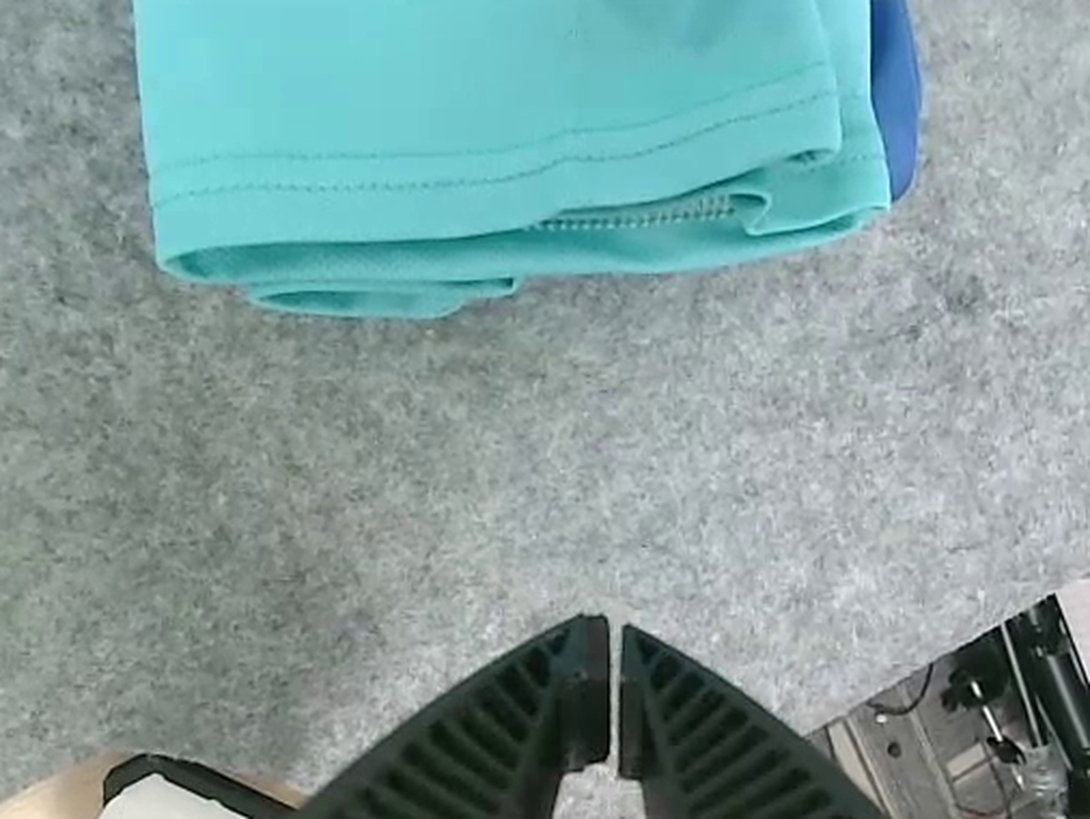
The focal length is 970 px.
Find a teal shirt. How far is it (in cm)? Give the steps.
Pixel: (380, 141)
Endpoints: (147, 143), (879, 143)
Apparent size = 879 − 147 = 732 px
True size ≈ 14.6 cm
Distance = focal length × true size / apparent size = 970 × 14.6 / 732 = 19.3 cm
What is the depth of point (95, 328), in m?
0.234
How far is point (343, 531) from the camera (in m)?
0.257
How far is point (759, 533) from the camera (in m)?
0.290
